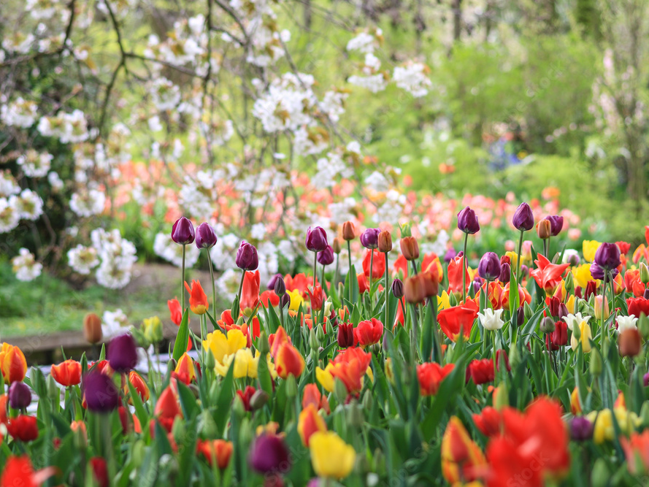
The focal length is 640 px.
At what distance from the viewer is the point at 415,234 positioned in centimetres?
299

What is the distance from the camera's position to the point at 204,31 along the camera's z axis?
3.63 meters

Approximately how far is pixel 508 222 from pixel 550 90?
588 centimetres

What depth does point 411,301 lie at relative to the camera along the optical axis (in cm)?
105

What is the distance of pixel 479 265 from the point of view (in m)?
1.54

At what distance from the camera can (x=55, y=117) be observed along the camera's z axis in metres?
3.79

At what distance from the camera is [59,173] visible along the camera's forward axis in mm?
5699

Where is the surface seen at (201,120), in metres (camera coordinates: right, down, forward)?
(-0.74, -0.74, 3.83)

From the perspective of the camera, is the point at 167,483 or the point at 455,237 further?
the point at 455,237

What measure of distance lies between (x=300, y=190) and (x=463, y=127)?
157 inches

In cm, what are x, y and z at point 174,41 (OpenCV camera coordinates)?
(-78, -105, 332)

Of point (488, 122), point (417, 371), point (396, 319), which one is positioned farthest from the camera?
point (488, 122)

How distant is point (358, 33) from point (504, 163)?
8336mm

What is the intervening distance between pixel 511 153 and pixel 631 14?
14.5 feet

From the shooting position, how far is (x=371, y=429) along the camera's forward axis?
0.95 meters

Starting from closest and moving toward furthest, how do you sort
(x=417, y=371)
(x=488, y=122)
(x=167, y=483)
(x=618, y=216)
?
(x=167, y=483) < (x=417, y=371) < (x=618, y=216) < (x=488, y=122)

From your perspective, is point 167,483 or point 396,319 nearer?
point 167,483

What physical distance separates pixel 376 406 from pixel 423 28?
2842 mm

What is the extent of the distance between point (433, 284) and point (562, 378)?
1.01 feet

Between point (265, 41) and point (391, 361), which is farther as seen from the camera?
point (265, 41)

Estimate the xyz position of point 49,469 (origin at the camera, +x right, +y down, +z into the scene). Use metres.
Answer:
(-0.30, 0.25, 0.70)

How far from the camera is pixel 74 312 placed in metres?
5.27

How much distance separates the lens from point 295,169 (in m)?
9.26
